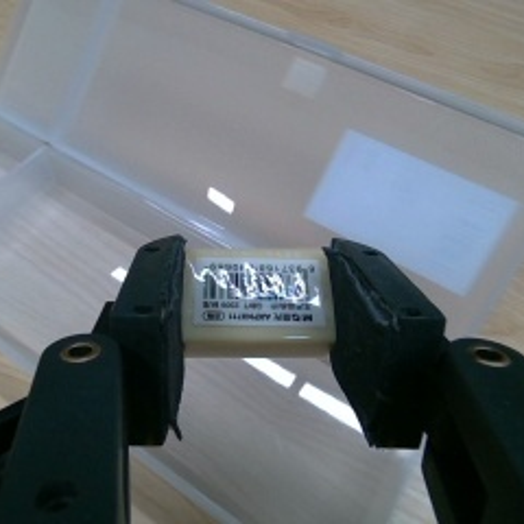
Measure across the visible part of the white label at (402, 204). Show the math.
Physical size ≈ 5.4 cm
Edges: (329, 168), (493, 250)
Apparent size = √((493 − 329)² + (250 − 168)²) = 183 px
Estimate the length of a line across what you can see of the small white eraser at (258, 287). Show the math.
Physical size ≈ 2.3 cm
Edges: (258, 249), (258, 356)
Apparent size = 356 − 249 = 107 px
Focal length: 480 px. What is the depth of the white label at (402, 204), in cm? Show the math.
Depth = focal length × physical size ÷ apparent size = 480 × 5.4 ÷ 183 = 14.2 cm
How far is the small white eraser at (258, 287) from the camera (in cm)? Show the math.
Depth = focal length × physical size ÷ apparent size = 480 × 2.3 ÷ 107 = 10.3 cm
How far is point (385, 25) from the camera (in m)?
0.292
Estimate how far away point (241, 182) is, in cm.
16.7
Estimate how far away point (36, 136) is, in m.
0.201
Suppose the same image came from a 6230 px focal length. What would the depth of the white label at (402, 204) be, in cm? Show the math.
Depth = focal length × physical size ÷ apparent size = 6230 × 5.4 ÷ 183 = 183.8 cm
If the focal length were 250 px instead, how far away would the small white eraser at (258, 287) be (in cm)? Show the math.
Depth = focal length × physical size ÷ apparent size = 250 × 2.3 ÷ 107 = 5.4 cm
